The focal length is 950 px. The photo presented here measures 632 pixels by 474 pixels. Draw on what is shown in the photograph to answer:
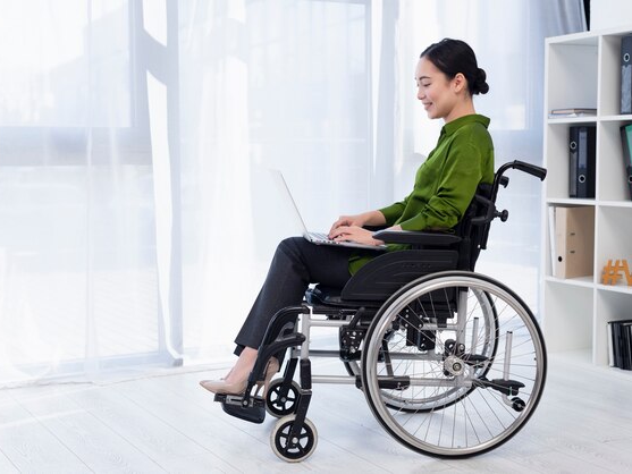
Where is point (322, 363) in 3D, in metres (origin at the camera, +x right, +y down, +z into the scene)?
(0.02, 0.46, 3.44)

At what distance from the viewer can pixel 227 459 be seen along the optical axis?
7.71ft

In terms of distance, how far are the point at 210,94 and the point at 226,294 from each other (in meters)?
0.72

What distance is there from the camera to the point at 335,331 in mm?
3716

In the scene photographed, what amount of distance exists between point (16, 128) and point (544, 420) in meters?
1.86

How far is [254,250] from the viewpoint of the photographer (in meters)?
3.46

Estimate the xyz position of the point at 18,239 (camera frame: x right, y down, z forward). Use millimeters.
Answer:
(-966, 9, 3070)

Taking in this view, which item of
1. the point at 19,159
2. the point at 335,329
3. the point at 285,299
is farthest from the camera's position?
the point at 335,329

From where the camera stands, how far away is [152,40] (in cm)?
322

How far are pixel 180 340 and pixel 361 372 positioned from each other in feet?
4.15

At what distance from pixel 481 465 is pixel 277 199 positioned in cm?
145

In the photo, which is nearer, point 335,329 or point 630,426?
point 630,426

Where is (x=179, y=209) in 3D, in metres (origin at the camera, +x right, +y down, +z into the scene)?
(-0.48, -0.10, 3.32)

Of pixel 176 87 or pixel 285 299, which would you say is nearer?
pixel 285 299

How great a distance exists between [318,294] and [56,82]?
1257 millimetres

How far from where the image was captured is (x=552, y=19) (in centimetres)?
396

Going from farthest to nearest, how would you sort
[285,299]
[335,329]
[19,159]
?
1. [335,329]
2. [19,159]
3. [285,299]

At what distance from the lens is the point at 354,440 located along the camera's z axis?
2.51 meters

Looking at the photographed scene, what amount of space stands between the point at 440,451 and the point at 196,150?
1493 mm

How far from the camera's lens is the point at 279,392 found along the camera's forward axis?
259 cm

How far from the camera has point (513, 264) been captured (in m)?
3.97

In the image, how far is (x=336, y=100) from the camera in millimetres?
3566

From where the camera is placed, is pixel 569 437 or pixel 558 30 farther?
pixel 558 30
